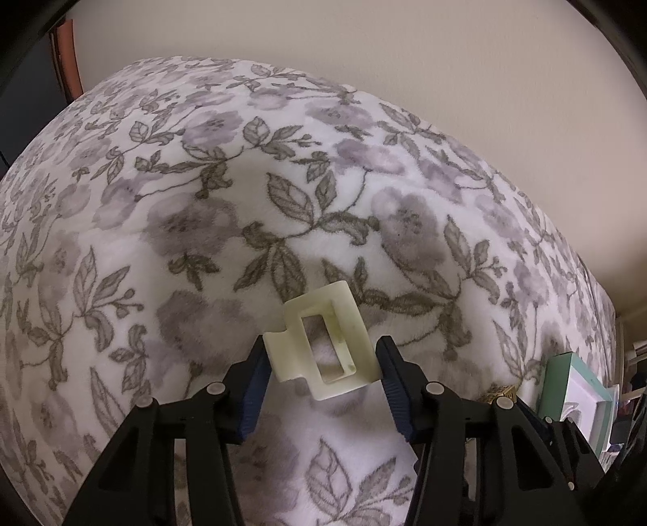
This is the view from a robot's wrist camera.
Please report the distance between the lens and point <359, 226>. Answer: 0.171 m
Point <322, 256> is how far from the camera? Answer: 0.157 m
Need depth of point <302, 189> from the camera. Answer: 0.176 m
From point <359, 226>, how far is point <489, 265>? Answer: 0.123 m
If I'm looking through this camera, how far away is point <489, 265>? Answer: 0.182 m
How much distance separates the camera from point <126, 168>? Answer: 0.160 m
